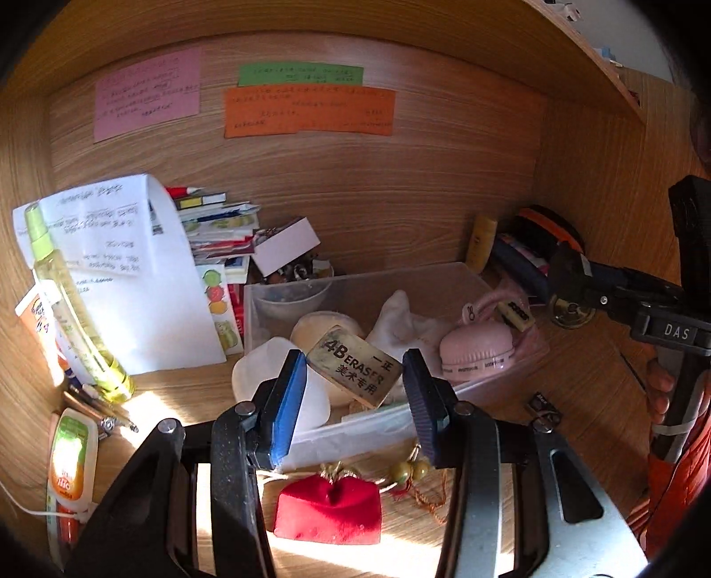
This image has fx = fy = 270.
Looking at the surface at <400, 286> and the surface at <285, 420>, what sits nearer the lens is the surface at <285, 420>.
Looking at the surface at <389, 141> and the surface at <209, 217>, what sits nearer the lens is the surface at <209, 217>.
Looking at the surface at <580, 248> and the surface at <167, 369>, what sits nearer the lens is the surface at <167, 369>.
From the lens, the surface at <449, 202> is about 40cm away.
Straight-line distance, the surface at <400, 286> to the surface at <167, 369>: 29cm.
